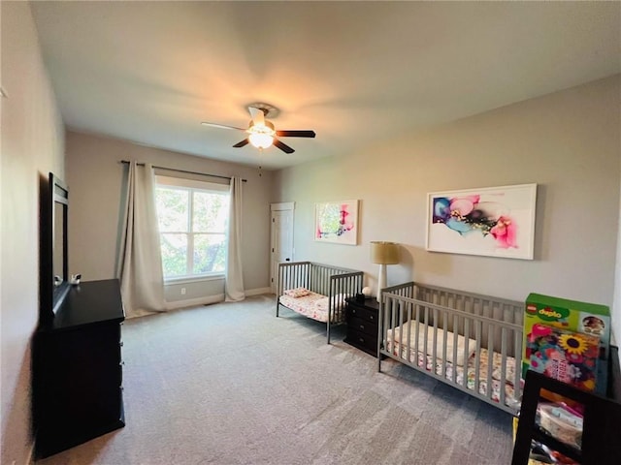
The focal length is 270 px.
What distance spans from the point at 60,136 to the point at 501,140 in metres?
4.54

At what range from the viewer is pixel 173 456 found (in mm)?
1683

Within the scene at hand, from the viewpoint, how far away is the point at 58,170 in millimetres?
2793

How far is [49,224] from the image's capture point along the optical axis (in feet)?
6.27

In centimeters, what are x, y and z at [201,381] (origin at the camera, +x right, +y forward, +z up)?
(-102, 250, -139)

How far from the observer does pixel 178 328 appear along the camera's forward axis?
367 cm

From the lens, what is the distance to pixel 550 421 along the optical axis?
119cm

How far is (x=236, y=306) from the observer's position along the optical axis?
471 centimetres

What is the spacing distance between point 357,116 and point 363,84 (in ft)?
2.09

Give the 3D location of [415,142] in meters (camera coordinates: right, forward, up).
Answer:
(1.26, 3.21, 1.08)

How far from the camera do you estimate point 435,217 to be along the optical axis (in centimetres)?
298

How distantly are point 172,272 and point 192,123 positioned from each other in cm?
263

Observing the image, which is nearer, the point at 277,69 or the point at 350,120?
the point at 277,69

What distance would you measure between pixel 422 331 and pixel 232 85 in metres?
2.96

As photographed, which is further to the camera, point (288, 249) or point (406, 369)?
point (288, 249)

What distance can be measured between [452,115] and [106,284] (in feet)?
13.1

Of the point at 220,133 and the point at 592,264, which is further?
the point at 220,133

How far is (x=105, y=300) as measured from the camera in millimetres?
2266

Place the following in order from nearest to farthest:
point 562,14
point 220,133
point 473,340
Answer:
1. point 562,14
2. point 473,340
3. point 220,133

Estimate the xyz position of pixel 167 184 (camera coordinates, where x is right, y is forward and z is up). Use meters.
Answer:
(-2.34, 4.38, 0.79)

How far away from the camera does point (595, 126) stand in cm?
205

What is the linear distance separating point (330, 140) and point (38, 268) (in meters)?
3.13

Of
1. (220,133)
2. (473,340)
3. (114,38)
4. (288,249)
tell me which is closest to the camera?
(114,38)
